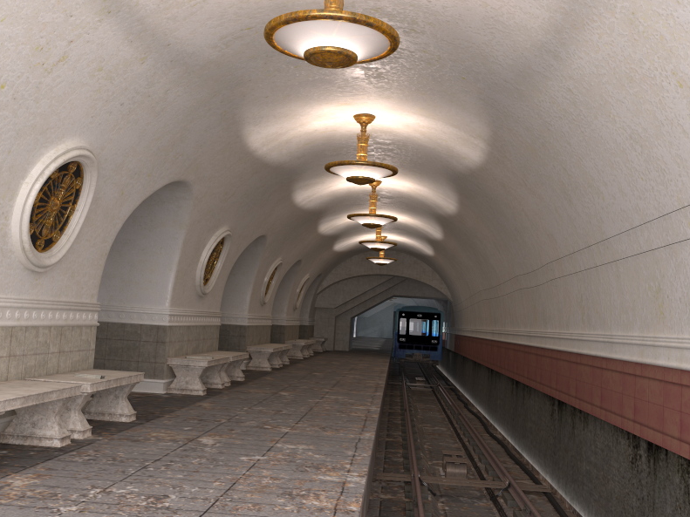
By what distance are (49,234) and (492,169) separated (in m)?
6.11

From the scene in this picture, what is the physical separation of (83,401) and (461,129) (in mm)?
5692

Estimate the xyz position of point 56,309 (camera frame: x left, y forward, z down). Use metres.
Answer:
(2.81, 7.49, 0.50)

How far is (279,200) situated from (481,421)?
7689mm

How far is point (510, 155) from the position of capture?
31.3 feet

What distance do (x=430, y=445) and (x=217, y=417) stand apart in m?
7.43

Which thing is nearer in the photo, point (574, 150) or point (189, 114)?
point (574, 150)

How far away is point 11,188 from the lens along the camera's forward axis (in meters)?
6.23

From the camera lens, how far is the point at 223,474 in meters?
5.75

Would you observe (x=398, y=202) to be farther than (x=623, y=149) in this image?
Yes

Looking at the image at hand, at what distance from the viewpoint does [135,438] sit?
7081 millimetres

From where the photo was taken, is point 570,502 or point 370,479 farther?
point 570,502

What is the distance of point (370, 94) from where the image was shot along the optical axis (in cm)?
959

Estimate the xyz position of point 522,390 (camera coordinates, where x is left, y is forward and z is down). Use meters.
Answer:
(-3.28, 14.31, 2.42)

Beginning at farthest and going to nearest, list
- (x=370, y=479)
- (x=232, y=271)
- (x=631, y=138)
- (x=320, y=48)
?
(x=232, y=271) > (x=370, y=479) > (x=631, y=138) > (x=320, y=48)

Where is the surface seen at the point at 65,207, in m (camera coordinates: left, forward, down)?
(2.71, 7.48, -0.49)

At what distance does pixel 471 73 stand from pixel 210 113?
294cm

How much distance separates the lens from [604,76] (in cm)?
591

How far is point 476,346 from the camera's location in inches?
861

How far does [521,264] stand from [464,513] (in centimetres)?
473

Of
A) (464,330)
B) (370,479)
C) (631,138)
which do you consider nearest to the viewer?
(631,138)

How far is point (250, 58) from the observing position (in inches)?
308

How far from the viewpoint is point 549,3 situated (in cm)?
562
